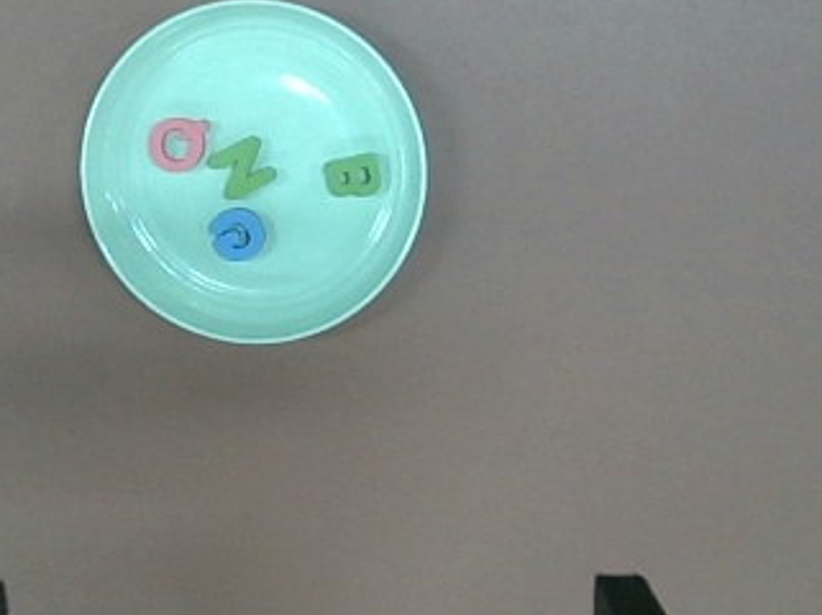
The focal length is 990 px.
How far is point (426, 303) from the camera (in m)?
0.60
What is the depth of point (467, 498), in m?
0.62
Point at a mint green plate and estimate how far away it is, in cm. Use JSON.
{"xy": [254, 172], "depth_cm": 58.7}
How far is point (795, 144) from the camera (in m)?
0.58
